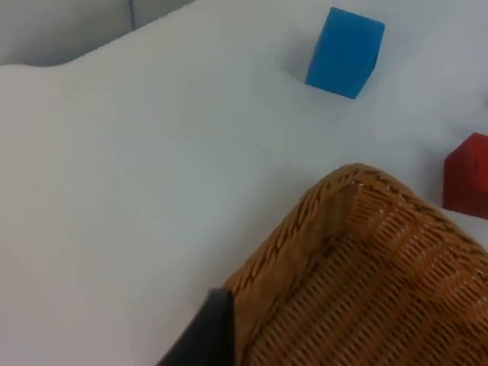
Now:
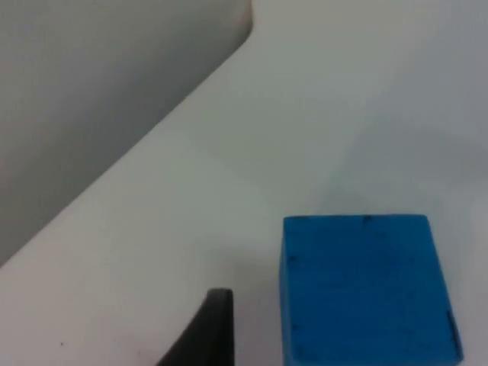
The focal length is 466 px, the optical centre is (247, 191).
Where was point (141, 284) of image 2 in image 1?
[255, 27]
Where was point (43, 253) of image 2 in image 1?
[213, 0]
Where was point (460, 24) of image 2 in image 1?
out of view
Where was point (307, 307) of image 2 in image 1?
[331, 36]
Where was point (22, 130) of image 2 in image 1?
out of view
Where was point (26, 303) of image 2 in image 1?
[204, 18]
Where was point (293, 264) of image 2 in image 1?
[330, 22]
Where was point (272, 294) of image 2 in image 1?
[312, 49]
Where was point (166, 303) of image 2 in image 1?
[265, 38]
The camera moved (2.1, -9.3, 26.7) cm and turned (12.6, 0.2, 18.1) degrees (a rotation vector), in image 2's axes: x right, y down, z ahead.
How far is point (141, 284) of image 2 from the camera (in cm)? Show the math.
Match in image 1: (255, 27)
Lens distortion: small
Without the rotation = (255, 27) rotated by (-12.6, -0.2, -18.1) degrees = (220, 139)
Parallax in y = 139 - 284 = -145 px
Pixels from centre = 139 - 191 = -52 px
Depth = (focal length * move down - pixels from centre * move ahead) / parallax = (466 * (-9.3) - (-52) * 26.7) / (-145) = (-4333.8 - (-1388.4)) / (-145) = -2945.4 / (-145) = 20.3 cm
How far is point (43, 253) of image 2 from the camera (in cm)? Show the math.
Match in image 1: (213, 0)
Lens distortion: small
Without the rotation = (213, 0) rotated by (-12.6, -0.2, -18.1) degrees = (175, 128)
Parallax in x = 175 - 43 = 132 px
Pixels from centre = 175 - 247 = -72 px
Depth = (focal length * move right - pixels from centre * move ahead) / parallax = (466 * 2.1 - (-72) * 26.7) / 132 = (978.6 - (-1922.4)) / 132 = 2901 / 132 = 22.0 cm
